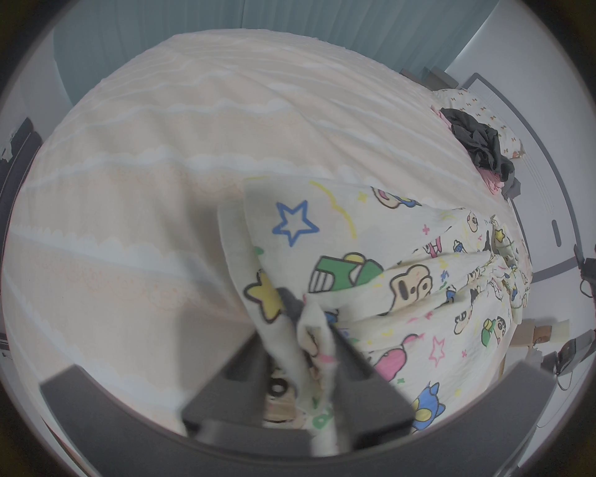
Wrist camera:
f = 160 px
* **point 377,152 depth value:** 15 cm
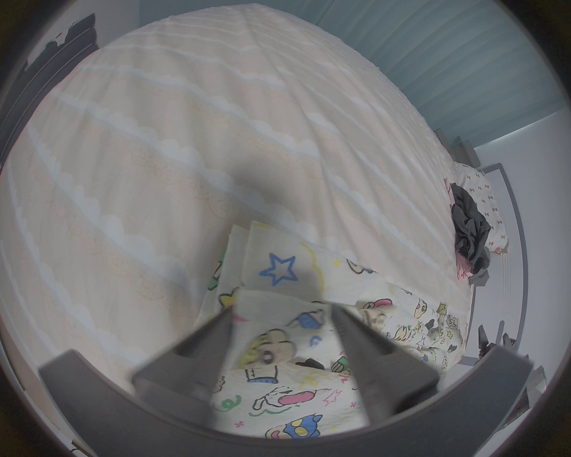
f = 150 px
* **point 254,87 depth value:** 14 cm
